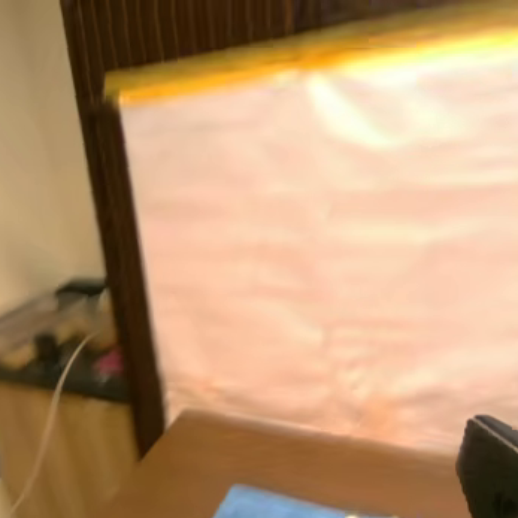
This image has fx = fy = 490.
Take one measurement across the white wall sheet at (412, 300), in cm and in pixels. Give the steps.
Real span ~ 65.3 cm
Endpoints: (412, 63), (412, 447)
Span in pixels = 447 - 63 = 384 px
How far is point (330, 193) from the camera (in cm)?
79.4
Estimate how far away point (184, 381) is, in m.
1.059
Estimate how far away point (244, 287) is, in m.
0.919
